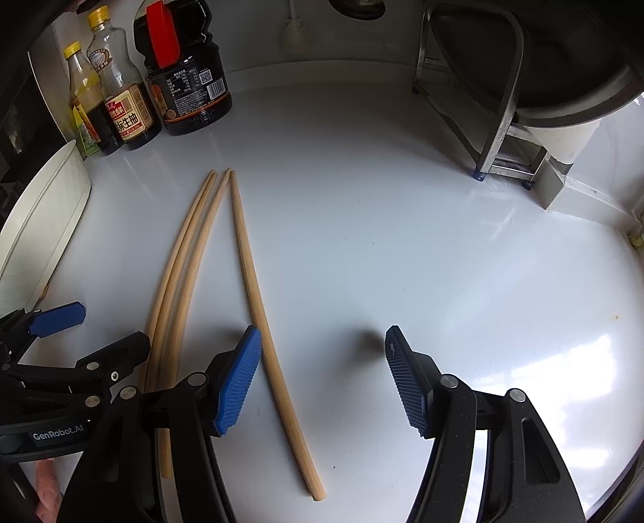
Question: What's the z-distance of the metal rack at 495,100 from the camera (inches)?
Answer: 5.3 in

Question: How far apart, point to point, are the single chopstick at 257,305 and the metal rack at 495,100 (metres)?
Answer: 0.250 m

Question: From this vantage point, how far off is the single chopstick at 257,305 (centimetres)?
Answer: 13.7 cm

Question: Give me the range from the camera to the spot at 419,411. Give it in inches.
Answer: 2.7 in

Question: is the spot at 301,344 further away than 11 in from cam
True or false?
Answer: False

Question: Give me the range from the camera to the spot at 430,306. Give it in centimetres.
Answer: 13.4 cm

